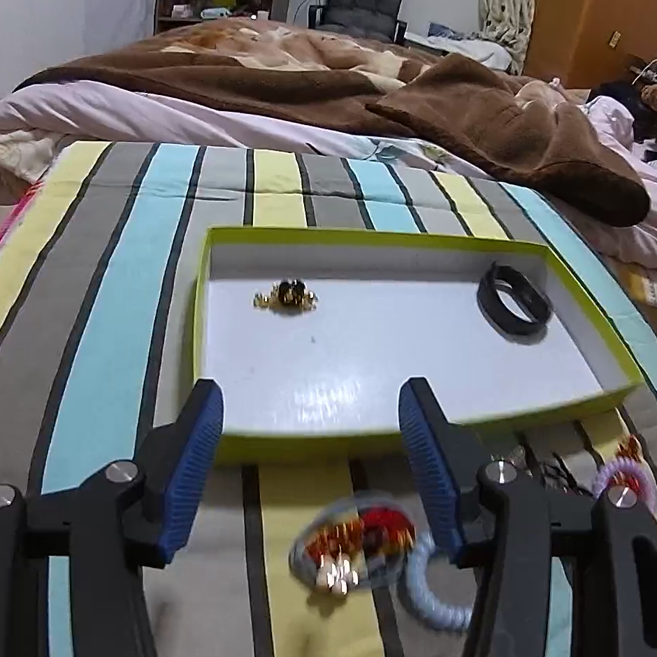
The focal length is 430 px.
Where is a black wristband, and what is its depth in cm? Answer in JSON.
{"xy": [499, 277], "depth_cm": 32.2}
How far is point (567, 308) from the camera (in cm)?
30.1
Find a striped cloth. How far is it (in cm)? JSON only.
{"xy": [61, 356], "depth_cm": 21.2}
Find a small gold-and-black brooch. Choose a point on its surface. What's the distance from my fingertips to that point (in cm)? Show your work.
Where the fingertips would meet: pixel (307, 390), depth ≈ 13.1 cm
Small gold-and-black brooch: pixel (289, 296), depth ≈ 26.4 cm
Forward = object depth - fingertip depth = 26.4 - 13.1 = 13.3 cm
Right of the fingertips ≈ -1.1 cm
Down from the fingertips ≈ -2.4 cm
Distance = sqrt(forward^2 + right^2 + down^2) = sqrt(13.3^2 + (-1.1)^2 + (-2.4)^2) = 13.6 cm
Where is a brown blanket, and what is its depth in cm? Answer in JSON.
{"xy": [200, 72], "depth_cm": 69.3}
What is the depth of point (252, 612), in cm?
13.4
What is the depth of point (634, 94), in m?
1.211
